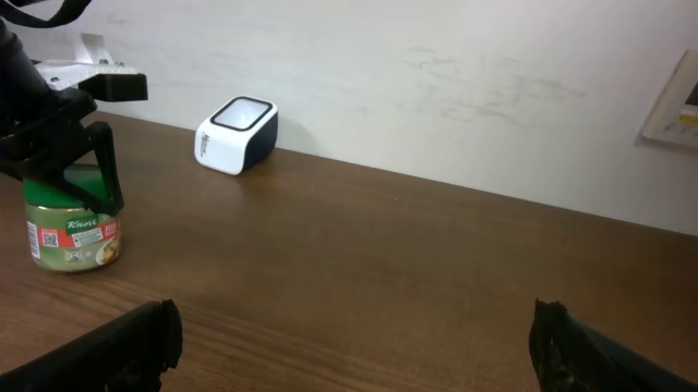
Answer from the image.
I'm checking: point (68,205) further than 0.5 metres from the camera?
No

Tell me: point (683,270) or point (278,317), which is nearer the camera? Tell me briefly.
Point (278,317) is closer.

If you measured straight from point (278,317) to point (683,270) with a ruler, what would you get in meters? Tell me briefly.
My estimate is 0.549 metres.

For this image, is the camera closer to point (675,296) or not, when compared with point (604,112)?
Yes

Length of the straight line joining point (604,112) and point (544,184) in meters? Tell me briefly.
It's about 0.137 metres.

